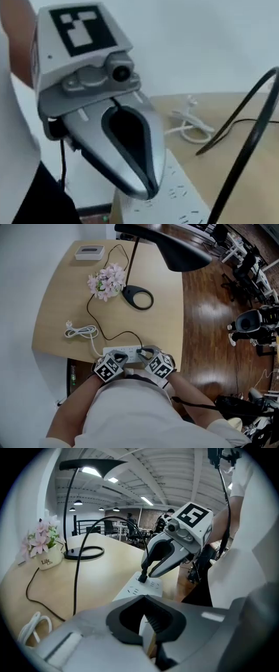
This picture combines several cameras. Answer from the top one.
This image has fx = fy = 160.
Question: What's the distance to the surface at (243, 194) from the camera position?
Answer: Roughly 6.3 inches.

Question: I'd like the distance from the camera to the surface at (66, 106).
Answer: Roughly 5.7 inches.

Question: Give the depth of the power strip at (161, 212) relative to the camera.
Answer: Roughly 5.5 inches.

Question: What's the range from the camera to the surface at (119, 219)?
Answer: Roughly 6.9 inches.

Question: Between the surface at (75, 93) and the power strip at (161, 212), how far is it?
Answer: Roughly 5.5 inches.

